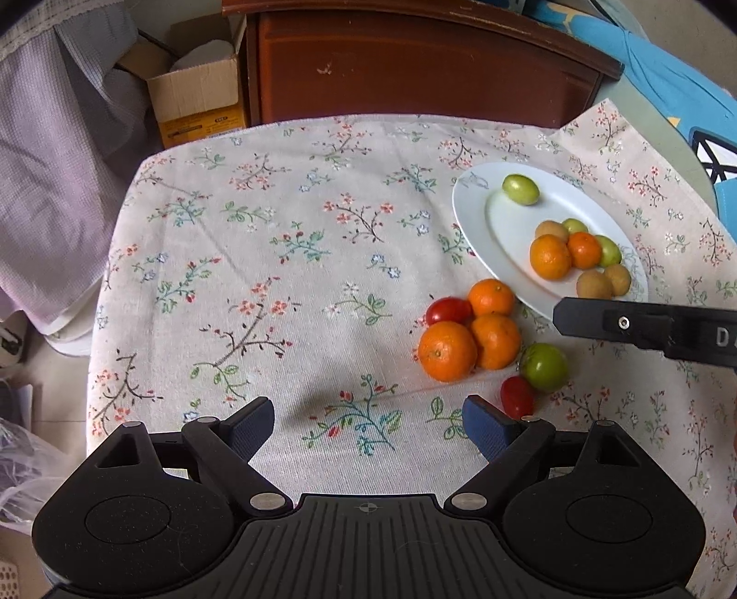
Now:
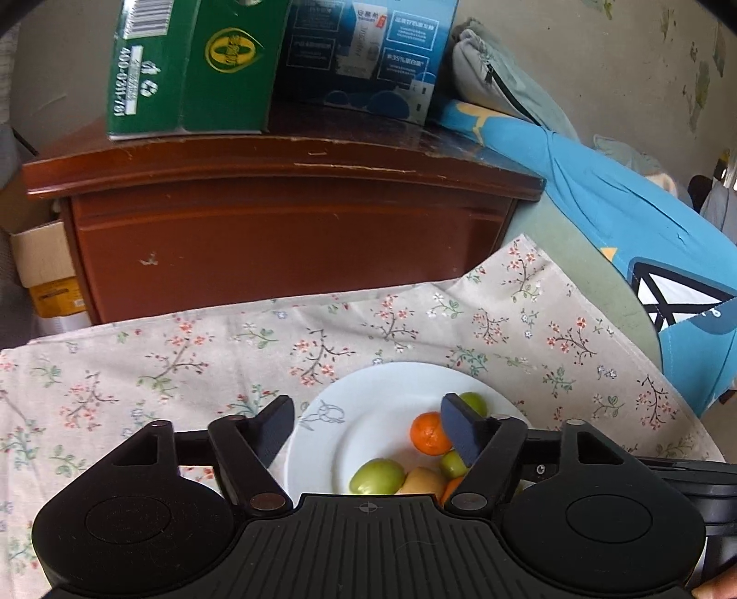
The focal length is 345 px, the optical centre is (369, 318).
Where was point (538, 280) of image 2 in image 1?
[619, 138]
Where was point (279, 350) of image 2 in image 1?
[429, 145]
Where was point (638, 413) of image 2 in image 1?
[701, 251]
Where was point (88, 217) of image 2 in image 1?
[274, 32]
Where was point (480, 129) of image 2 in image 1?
[569, 23]
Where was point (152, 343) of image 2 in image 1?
[317, 135]
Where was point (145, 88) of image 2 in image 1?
out of view
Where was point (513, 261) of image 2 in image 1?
[601, 119]
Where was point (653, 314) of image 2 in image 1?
[709, 170]
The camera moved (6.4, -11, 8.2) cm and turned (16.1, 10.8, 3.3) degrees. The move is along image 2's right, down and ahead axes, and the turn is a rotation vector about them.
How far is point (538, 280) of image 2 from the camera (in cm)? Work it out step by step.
Match in image 1: (619, 138)
Lens distortion: too large to triangulate
Estimated depth ~ 35.9 cm
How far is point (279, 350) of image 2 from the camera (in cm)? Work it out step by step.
Match in image 1: (429, 145)
Lens distortion: too large to triangulate
Estimated depth ~ 28.0 cm
